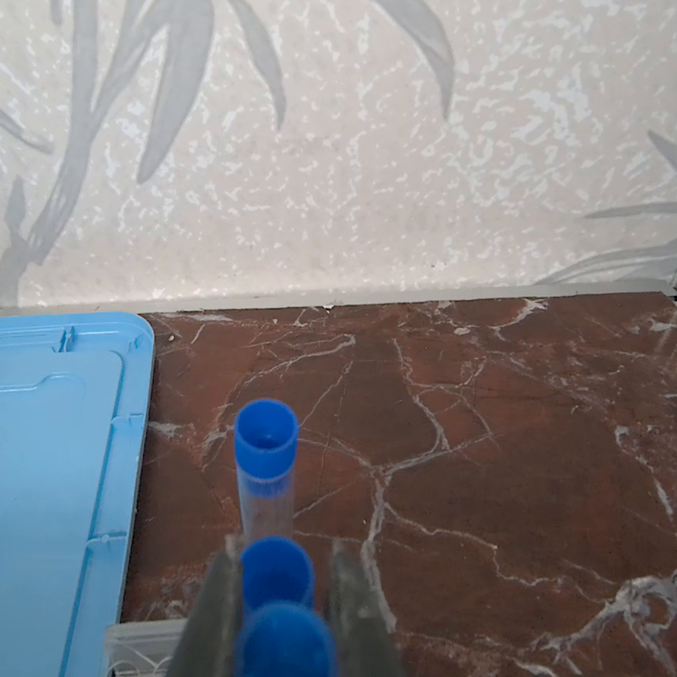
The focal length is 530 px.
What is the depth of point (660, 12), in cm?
36.7
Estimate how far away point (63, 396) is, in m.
0.351
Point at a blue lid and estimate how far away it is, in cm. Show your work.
Position in the image: (267, 427)
Endpoints: (235, 438), (296, 438)
Apparent size = 296 - 235 = 61 px
Real size ~ 1.5 cm
Depth = focal length * real size / apparent size = 530 * 1.5 / 61 = 13.0 cm
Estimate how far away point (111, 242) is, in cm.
44.4
